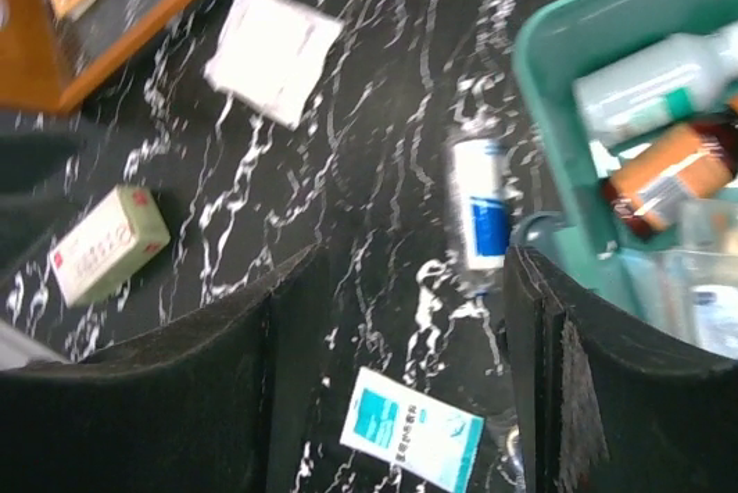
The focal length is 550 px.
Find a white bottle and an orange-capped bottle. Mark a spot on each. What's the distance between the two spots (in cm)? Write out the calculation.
White bottle: at (676, 77), depth ≈ 28.9 cm
Orange-capped bottle: at (695, 159), depth ≈ 28.4 cm
Offset in the image plane ≈ 4.5 cm
Depth offset = 28.9 - 28.4 = 0.5 cm
Straight-line distance = sqrt(offset in the image plane^2 + depth offset^2) = sqrt(4.5^2 + 0.5^2) = 4.5 cm
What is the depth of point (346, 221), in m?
0.417
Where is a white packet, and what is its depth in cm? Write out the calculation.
Location: (396, 424)
Edges: (350, 405), (473, 460)
Apparent size = sqrt((473 - 350)^2 + (460 - 405)^2) = 135 px
True size ≈ 9.9 cm
Depth = focal length * true size / apparent size = 550 * 9.9 / 135 = 40.3 cm
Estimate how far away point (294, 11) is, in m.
0.440
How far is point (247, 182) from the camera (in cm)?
45.5
